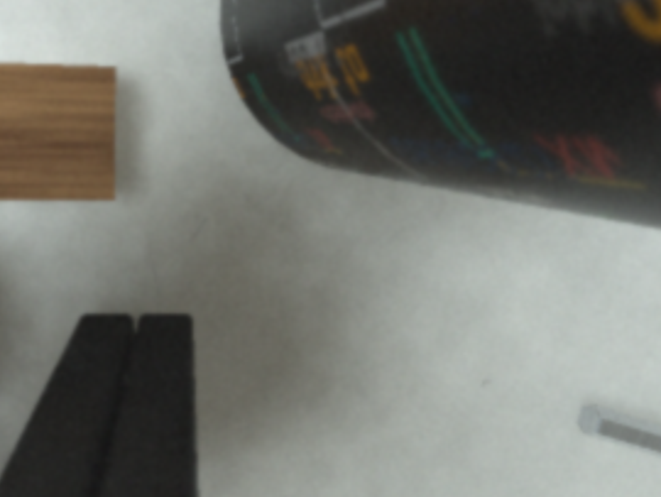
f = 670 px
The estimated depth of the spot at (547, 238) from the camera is 17.7 centimeters.
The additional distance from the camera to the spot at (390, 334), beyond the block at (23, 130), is 5.6 centimeters.
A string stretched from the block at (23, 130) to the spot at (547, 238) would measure 12.5 centimeters.
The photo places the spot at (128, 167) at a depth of 13.6 centimeters.
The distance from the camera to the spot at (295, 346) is 15.7 centimeters.
